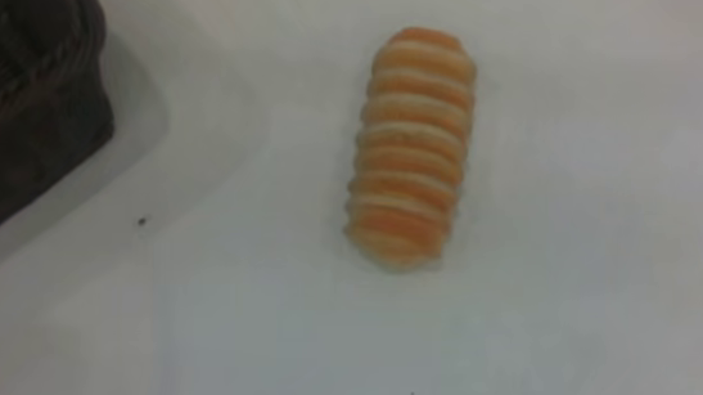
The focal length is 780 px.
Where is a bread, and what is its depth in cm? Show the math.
Pixel: (410, 148)
Endpoints: (392, 268), (431, 29)
Apparent size = √((431 − 392)² + (268 − 29)²) = 242 px
Real size ≈ 14.4 cm
Distance from the camera = focal length × real size ÷ apparent size = 780 × 14.4 ÷ 242 = 46.4 cm
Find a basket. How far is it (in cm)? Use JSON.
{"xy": [12, 97], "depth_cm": 39.9}
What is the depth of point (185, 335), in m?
0.44
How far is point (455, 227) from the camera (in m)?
0.45
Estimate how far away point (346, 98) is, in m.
0.49
